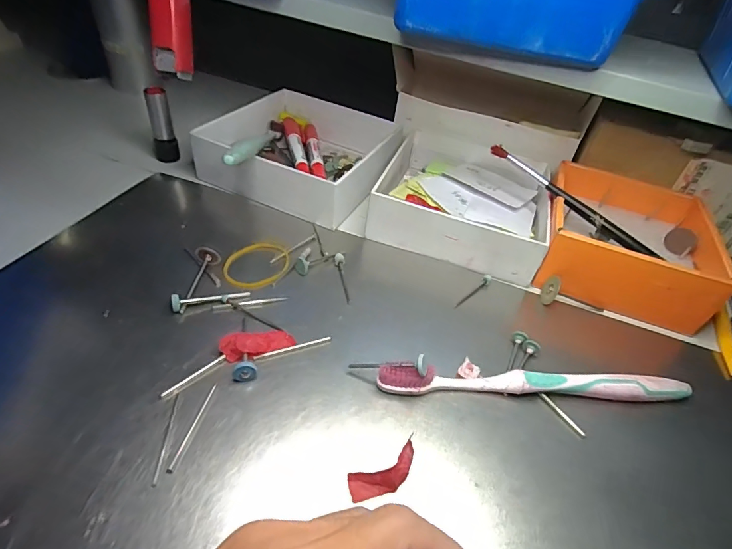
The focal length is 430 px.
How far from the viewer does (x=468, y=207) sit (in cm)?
34.0

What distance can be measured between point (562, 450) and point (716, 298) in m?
0.157

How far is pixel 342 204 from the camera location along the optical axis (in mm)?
332

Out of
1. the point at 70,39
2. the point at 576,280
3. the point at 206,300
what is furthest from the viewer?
the point at 70,39

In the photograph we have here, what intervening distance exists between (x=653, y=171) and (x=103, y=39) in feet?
1.787

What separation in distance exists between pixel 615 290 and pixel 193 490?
28.2 centimetres

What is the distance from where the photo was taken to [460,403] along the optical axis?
0.230m

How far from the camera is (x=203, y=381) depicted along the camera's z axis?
0.226 metres

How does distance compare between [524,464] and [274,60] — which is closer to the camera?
[524,464]

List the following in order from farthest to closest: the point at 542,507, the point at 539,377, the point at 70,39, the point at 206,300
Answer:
the point at 70,39 > the point at 206,300 > the point at 539,377 > the point at 542,507

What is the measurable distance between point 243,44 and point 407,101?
238 mm

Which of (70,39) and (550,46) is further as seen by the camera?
(70,39)

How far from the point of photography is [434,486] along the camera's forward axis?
0.653 feet

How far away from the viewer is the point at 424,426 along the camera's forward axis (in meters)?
0.219

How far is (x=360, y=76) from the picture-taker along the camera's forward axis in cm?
62.3

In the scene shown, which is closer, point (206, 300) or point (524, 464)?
point (524, 464)

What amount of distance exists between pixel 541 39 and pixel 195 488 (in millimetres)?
299

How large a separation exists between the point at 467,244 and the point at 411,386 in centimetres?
12.9

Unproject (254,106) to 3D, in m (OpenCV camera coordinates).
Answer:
(-0.099, -0.151, 0.395)

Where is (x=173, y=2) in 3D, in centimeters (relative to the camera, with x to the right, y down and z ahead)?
(-9.7, -13.9, 22.7)

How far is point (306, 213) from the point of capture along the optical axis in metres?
0.343

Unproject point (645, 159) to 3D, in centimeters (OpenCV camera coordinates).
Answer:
(23.4, -9.6, 34.3)

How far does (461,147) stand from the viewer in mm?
407
